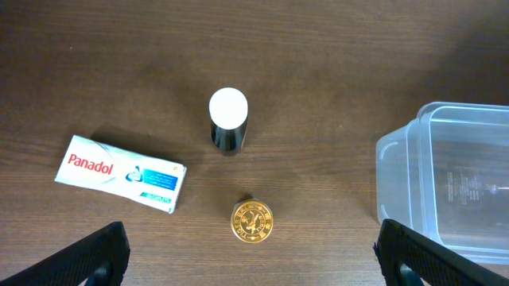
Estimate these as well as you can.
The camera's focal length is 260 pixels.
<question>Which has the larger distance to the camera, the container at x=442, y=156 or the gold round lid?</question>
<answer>container</answer>
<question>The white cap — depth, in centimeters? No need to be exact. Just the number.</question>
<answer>20</answer>
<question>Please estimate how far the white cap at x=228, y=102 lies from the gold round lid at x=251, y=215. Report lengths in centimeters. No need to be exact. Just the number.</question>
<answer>11</answer>
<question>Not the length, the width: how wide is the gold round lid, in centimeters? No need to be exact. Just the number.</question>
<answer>4</answer>
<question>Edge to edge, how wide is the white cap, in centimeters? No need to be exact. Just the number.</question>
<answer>3</answer>
